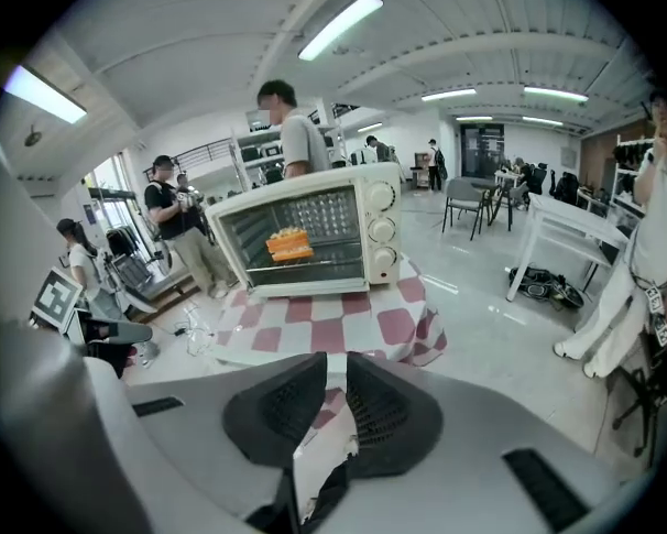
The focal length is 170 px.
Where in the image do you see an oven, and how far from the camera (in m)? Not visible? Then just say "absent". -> (306, 242), 0.4 meters
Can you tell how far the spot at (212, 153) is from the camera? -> 5.0 meters.
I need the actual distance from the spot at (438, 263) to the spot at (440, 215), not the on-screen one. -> 1.8 meters.
